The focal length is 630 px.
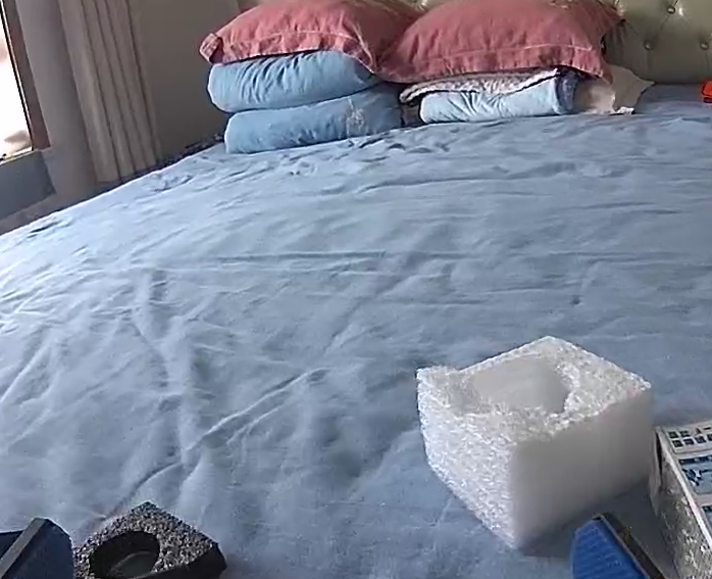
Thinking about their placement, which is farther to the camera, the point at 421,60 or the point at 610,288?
the point at 421,60

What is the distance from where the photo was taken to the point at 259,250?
2.527 feet

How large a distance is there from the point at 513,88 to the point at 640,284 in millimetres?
1158

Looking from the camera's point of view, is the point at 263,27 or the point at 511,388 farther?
the point at 263,27

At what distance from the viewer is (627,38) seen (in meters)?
1.674

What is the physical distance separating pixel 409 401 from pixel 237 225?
589 millimetres

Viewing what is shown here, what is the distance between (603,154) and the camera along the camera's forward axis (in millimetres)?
948

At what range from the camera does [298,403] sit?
15.94 inches

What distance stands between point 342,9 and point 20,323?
133.5 cm

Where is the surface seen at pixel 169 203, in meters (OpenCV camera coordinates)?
(-0.392, -0.187, 1.286)

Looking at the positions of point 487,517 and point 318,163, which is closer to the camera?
point 487,517

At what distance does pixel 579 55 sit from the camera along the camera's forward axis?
138.1cm

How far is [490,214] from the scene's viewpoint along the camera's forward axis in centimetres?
73.0

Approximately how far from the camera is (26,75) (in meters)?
1.994

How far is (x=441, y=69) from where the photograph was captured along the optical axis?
1.593 metres

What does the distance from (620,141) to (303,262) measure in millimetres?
705

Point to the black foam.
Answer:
(144, 552)

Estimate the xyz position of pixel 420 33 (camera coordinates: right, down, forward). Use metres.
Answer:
(0.182, -0.702, 1.613)
